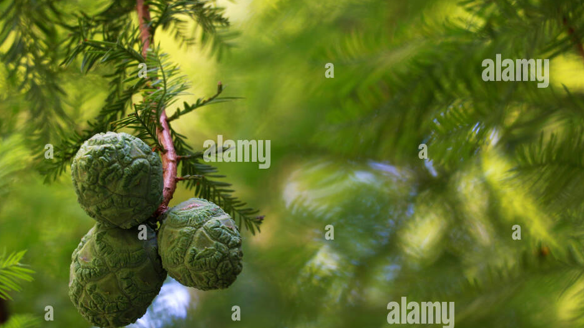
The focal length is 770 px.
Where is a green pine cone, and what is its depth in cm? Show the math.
Location: (114, 276)
Edge pixels: (95, 325), (134, 228)
Size in the image = √((134 − 95)² + (325 − 228)²) = 105 px
Actual size ≈ 2.7 cm
Depth = focal length × actual size / size in the image = 770 × 2.7 / 105 = 19.8 cm
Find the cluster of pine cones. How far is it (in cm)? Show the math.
Location: (133, 236)
Edge pixels: (86, 141), (187, 285)
Size in the image = √((187 − 86)² + (285 − 141)²) = 176 px
Actual size ≈ 4.6 cm
Depth = focal length × actual size / size in the image = 770 × 4.6 / 176 = 20.1 cm
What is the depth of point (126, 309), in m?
0.201
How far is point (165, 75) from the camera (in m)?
0.214
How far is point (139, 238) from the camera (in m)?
0.206
